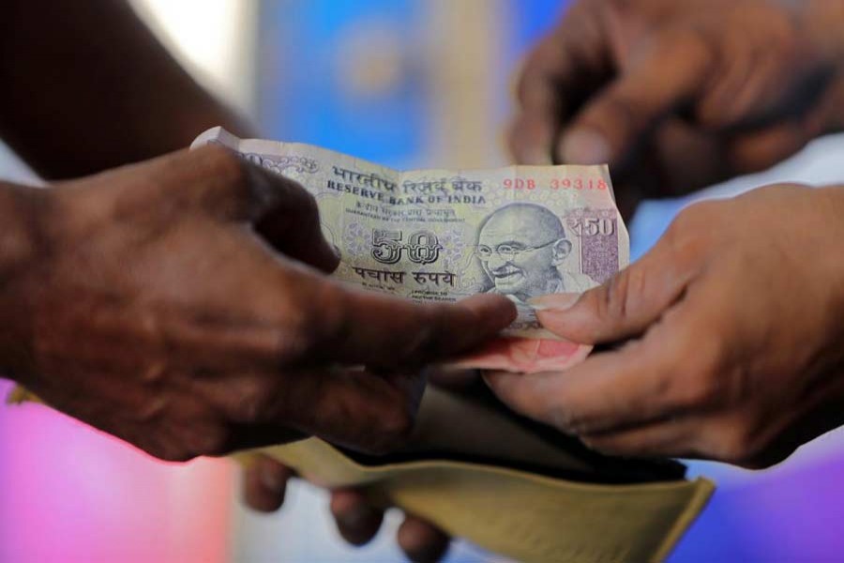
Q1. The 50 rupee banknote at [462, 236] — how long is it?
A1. 5.8 in

